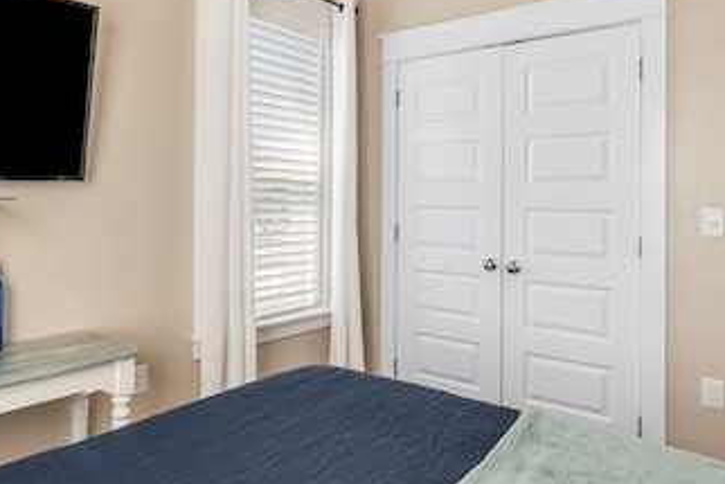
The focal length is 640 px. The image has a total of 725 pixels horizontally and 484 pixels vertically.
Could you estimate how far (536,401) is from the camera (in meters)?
3.36

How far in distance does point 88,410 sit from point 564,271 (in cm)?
222

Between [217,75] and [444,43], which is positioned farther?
[444,43]

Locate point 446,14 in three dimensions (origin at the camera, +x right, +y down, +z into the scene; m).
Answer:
(0.44, -1.23, 3.49)

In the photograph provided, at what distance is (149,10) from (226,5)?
0.35m

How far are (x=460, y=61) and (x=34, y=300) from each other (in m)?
2.41

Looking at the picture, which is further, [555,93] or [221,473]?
[555,93]

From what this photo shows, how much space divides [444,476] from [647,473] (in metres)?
0.42

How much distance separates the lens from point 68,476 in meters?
1.28

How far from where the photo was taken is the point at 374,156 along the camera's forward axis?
3782 mm

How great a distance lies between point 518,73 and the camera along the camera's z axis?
3284mm

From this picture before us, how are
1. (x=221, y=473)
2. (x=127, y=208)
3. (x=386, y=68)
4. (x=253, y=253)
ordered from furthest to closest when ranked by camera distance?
1. (x=386, y=68)
2. (x=253, y=253)
3. (x=127, y=208)
4. (x=221, y=473)

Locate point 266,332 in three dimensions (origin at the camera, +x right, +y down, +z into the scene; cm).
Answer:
(-50, 45, 325)

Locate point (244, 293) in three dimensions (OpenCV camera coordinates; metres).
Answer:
(-0.55, 0.23, 2.90)

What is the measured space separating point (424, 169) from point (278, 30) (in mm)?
1098

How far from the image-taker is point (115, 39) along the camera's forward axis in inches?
95.8

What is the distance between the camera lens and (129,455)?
1395mm

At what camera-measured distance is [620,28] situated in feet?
9.99

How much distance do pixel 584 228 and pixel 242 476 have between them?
90.2 inches

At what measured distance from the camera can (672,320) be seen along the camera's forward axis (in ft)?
9.90

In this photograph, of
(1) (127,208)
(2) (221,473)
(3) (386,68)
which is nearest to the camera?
(2) (221,473)

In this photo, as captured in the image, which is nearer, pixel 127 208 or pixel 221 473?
pixel 221 473

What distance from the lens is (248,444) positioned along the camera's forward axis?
1.51 m
